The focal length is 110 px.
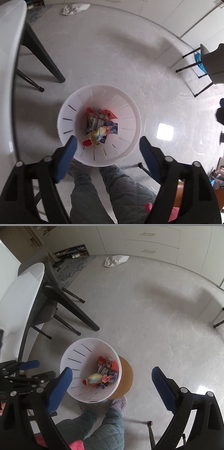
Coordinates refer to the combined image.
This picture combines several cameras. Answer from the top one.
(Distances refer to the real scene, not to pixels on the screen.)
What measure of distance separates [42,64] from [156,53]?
1.22 m

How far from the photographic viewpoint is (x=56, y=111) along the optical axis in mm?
770

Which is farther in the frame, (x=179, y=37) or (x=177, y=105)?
(x=179, y=37)

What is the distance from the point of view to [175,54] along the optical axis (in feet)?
3.61

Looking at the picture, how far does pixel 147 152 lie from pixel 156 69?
1.10 metres

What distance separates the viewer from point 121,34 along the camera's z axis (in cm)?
95.1

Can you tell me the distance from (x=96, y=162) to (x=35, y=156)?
77.6cm

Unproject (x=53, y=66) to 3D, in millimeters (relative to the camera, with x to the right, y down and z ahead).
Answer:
(-337, -269, 509)

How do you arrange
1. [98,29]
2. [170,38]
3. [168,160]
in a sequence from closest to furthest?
[168,160]
[98,29]
[170,38]

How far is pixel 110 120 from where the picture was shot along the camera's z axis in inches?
19.29

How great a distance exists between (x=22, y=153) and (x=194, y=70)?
2.42 metres

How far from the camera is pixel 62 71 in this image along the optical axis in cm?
79.8

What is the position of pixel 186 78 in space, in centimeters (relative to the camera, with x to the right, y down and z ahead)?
(97.6, -43.1, 108.8)

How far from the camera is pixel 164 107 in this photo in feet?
3.11

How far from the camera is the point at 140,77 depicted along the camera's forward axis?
0.93 metres

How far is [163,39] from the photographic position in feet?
3.58

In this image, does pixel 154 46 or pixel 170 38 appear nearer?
pixel 154 46
